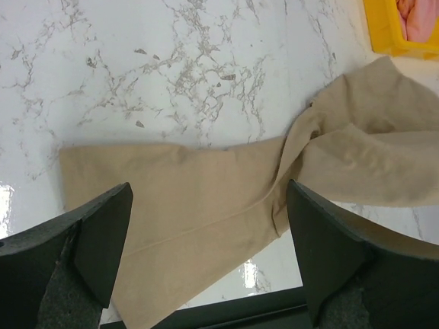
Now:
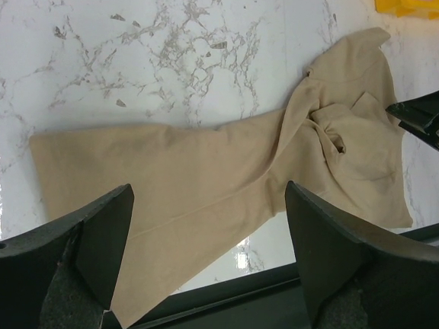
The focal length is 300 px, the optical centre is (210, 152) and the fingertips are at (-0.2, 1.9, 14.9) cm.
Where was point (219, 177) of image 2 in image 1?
[227, 195]
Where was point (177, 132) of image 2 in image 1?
[188, 152]
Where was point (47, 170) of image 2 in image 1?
[72, 180]
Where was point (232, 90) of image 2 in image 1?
[240, 116]
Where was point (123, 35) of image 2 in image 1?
[144, 66]
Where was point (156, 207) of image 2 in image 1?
[167, 220]
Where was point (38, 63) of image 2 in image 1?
[71, 87]
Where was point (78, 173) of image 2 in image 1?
[99, 184]
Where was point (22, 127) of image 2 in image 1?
[53, 141]
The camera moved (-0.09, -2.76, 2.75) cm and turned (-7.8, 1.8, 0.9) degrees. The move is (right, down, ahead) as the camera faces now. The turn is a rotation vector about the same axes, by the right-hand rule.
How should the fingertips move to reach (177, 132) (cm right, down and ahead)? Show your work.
Same point in image 1: (188, 152)
Lens distortion: small
Corrected for the turn = (188, 152) rotated by (7.8, -1.8, -0.9) degrees = (178, 111)
Shift in y = 111 - 132 = -21 px
Pixels from centre = 111 - 152 = -41 px
Depth = (focal length * move down - pixels from centre * move ahead) / shift = (300 * (-2.76) - (-41) * 2.75) / (-21) = (-828 - (-112.75)) / (-21) = -715.25 / (-21) = 34.1 cm
Right of the camera = (x - centre x) * depth / focal length = (177 - 210) * 34.1 / 300 = -3.8 cm
Down from the camera = (y - centre y) * depth / focal length = (132 - 152) * 34.1 / 300 = -2.3 cm
Offset = (right, down, depth) - fingertips = (-3.8, -2.3, 34.1) - (-0.2, 1.9, 14.9) = (-3.6, -4.2, 19.2) cm
Between the fingers? no
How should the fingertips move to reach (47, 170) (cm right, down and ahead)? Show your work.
Same point in image 1: (72, 180)
Lens distortion: small
Corrected for the turn = (72, 180) rotated by (7.8, -1.8, -0.9) degrees = (61, 141)
Shift in y = 141 - 170 = -29 px
Pixels from centre = 141 - 152 = -11 px
Depth = (focal length * move down - pixels from centre * move ahead) / shift = (300 * (-2.76) - (-11) * 2.75) / (-29) = (-828 - (-30.25)) / (-29) = -797.75 / (-29) = 27.5 cm
Right of the camera ~ -15.1 cm
Down from the camera ~ 1.6 cm
Offset = (right, down, depth) - fingertips = (-15.1, 1.6, 27.5) - (-0.2, 1.9, 14.9) = (-14.9, -0.3, 12.6) cm
Between the fingers? no
